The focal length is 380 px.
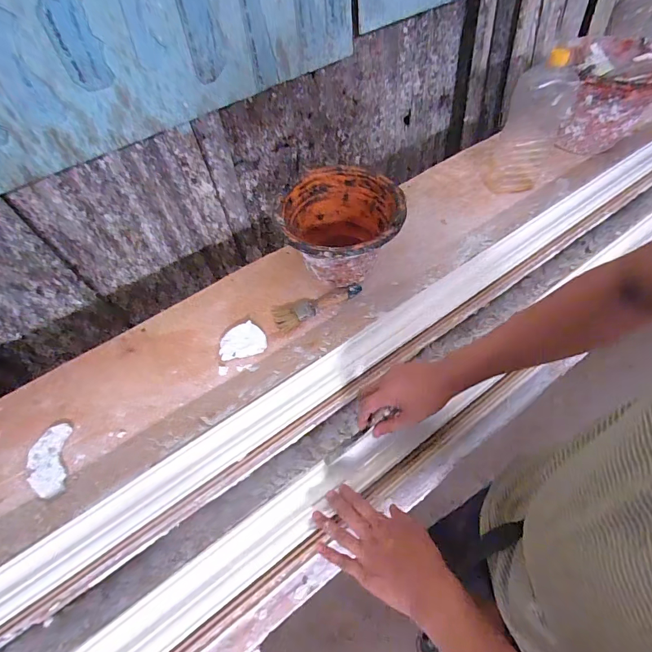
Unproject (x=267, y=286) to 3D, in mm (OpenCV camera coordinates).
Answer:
(-130, -88, 847)

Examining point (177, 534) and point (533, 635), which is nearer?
point (533, 635)

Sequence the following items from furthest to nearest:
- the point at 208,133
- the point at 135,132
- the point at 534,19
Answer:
the point at 534,19, the point at 208,133, the point at 135,132

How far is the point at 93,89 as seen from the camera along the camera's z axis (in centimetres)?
82.9

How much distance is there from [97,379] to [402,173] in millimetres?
1452

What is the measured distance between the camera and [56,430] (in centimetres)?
67.3

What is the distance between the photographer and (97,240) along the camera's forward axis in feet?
3.702

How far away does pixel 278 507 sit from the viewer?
536mm

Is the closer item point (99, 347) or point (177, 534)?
point (177, 534)

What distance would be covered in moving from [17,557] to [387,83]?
1.584m

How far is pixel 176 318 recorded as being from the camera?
2.654 feet

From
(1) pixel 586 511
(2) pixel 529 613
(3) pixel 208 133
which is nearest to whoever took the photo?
(1) pixel 586 511

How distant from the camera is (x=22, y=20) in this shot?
0.697 metres

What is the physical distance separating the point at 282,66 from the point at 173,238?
0.611m

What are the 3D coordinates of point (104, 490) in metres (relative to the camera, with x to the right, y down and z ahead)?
(-0.357, 0.264, 0.614)

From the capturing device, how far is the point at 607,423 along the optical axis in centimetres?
35.7

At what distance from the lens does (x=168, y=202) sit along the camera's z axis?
1.171m

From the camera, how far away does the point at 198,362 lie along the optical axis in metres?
0.748

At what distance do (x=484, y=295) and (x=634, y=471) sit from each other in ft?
1.694

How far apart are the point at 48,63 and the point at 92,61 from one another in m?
0.079

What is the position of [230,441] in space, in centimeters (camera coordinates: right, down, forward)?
(-14.8, 17.9, 59.2)

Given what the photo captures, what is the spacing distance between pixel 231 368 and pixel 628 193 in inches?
38.72

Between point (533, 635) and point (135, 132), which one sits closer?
point (533, 635)
